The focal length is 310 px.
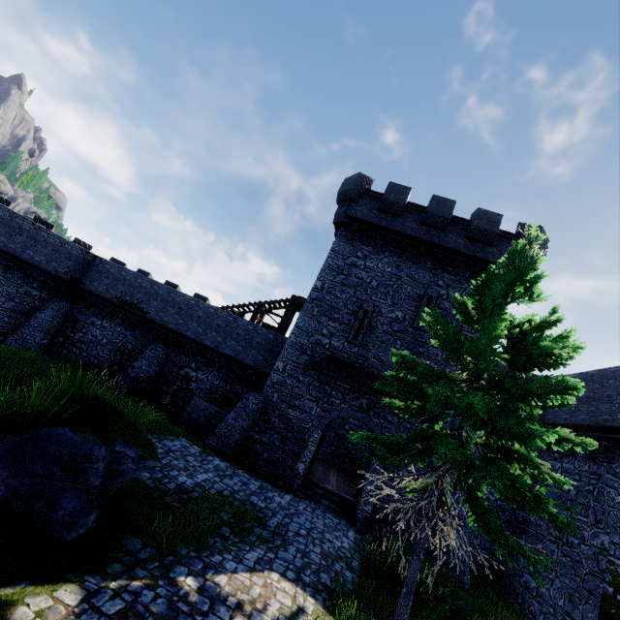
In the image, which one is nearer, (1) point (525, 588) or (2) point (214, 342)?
(1) point (525, 588)

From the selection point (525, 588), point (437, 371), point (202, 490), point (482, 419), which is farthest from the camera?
point (525, 588)

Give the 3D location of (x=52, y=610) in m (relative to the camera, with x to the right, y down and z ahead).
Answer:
(-3.22, 3.77, 3.88)

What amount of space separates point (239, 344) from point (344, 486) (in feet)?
33.6

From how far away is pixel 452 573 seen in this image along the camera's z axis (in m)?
12.3

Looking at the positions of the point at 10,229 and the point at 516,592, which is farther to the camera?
the point at 10,229

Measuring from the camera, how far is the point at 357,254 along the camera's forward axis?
1778cm

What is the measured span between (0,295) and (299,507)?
23.4 metres

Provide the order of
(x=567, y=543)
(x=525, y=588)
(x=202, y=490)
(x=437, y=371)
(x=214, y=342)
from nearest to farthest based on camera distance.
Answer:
(x=437, y=371), (x=202, y=490), (x=567, y=543), (x=525, y=588), (x=214, y=342)

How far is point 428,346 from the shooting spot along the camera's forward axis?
623 inches

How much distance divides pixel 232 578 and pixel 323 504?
29.0ft

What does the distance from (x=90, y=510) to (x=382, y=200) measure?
57.8ft

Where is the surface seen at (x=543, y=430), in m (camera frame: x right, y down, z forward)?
(4.13, 2.13, 5.47)

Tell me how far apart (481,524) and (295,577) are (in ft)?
14.3

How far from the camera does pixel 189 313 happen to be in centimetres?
2089

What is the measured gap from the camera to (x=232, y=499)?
10.2 m

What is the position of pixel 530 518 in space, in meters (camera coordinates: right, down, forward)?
(10.47, 9.92, 14.73)

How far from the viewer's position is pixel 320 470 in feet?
59.1

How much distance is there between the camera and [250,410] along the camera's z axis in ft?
49.7

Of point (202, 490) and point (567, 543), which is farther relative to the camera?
point (567, 543)

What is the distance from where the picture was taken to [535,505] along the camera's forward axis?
6.28 metres

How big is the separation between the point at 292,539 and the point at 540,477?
6.79m

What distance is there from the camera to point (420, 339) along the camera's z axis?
1597 cm
